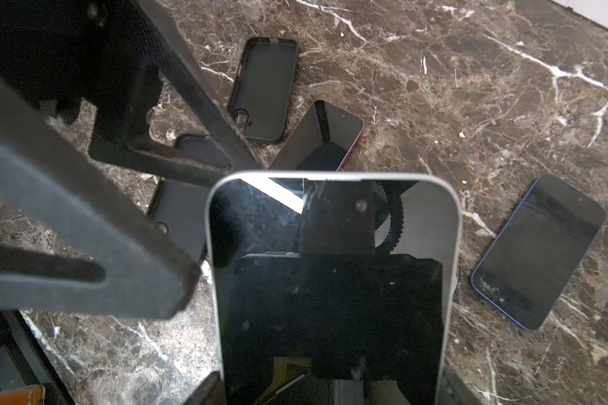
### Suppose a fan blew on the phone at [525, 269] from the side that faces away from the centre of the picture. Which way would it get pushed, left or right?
left

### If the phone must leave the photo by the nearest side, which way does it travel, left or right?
right

